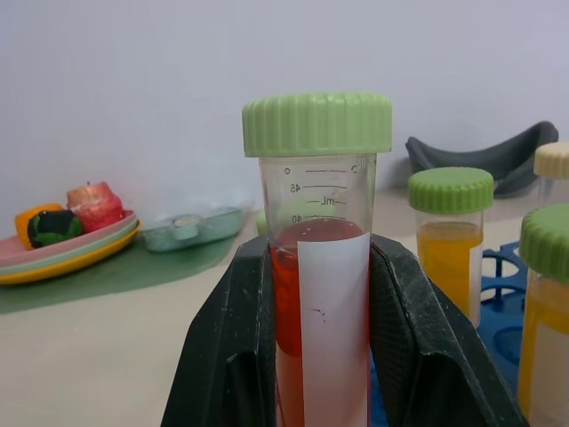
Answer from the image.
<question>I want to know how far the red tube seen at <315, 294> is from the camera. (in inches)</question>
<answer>3.0 in.</answer>
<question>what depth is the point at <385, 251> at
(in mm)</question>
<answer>79 mm.</answer>
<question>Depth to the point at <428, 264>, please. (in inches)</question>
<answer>6.3 in.</answer>
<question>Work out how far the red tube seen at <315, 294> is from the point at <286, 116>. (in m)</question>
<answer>0.038 m.</answer>
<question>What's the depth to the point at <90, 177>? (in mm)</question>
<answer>556 mm.</answer>
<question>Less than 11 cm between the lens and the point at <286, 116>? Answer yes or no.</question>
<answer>Yes.</answer>
